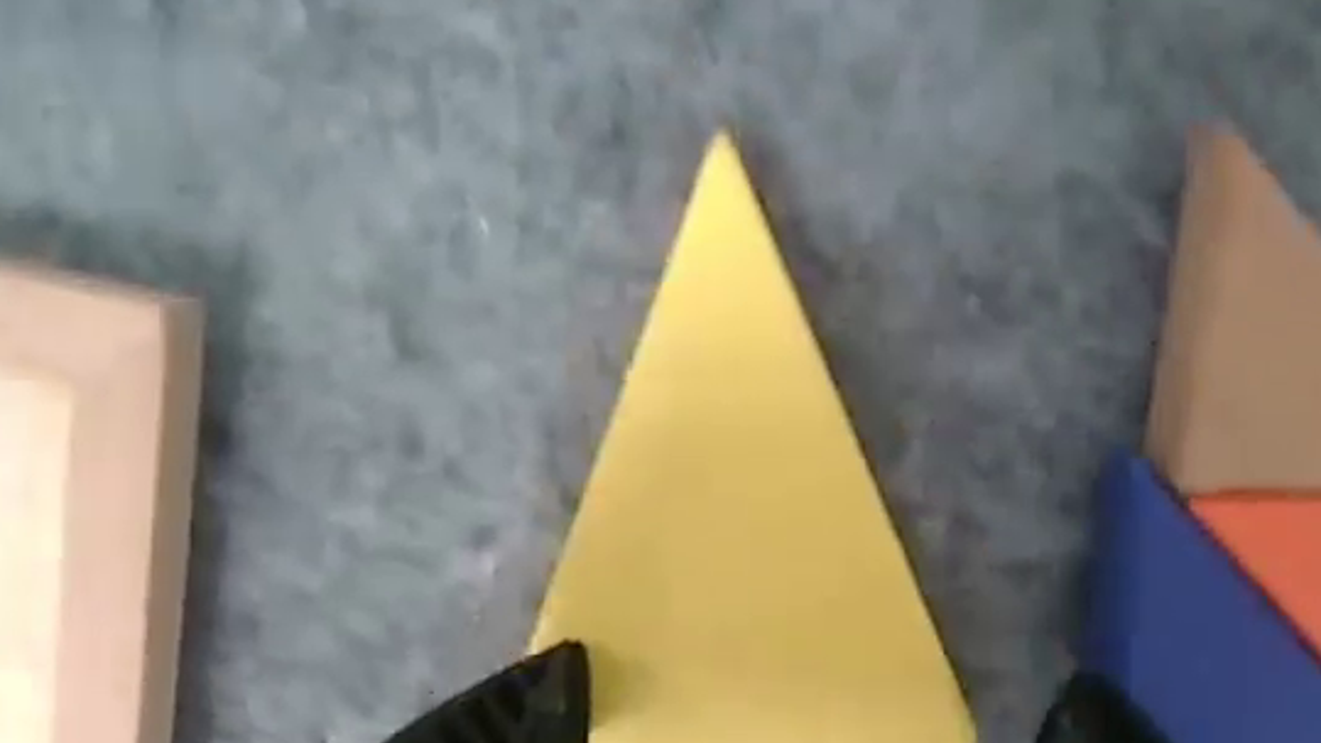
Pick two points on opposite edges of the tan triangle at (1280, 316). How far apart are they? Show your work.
Real size: about 2.9 cm
Opposite edges: (1280, 187), (1280, 489)
Size in pixels = 489 - 187 = 302 px
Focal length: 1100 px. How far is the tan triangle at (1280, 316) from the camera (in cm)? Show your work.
Distance = focal length * real size / size in pixels = 1100 * 2.9 / 302 = 10.6 cm
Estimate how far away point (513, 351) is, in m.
0.120
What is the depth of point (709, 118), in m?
0.112
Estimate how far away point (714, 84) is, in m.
0.111
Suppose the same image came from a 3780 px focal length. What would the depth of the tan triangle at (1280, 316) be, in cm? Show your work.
Distance = focal length * real size / size in pixels = 3780 * 2.9 / 302 = 36.3 cm
